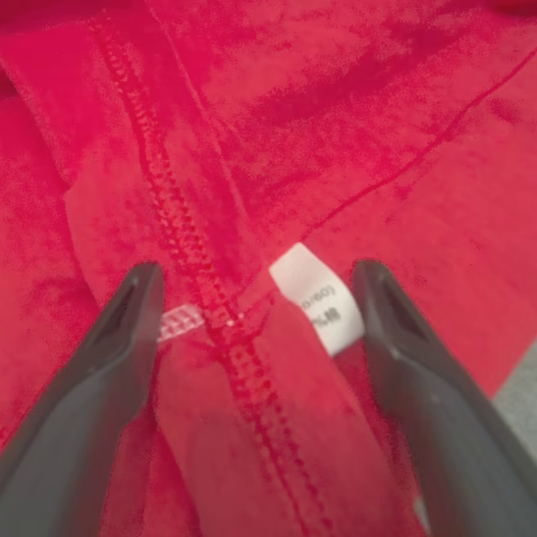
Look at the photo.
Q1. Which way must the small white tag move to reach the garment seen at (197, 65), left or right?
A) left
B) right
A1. A

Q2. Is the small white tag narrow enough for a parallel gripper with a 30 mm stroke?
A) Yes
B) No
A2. A

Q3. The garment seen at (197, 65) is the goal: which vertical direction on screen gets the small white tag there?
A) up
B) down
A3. A

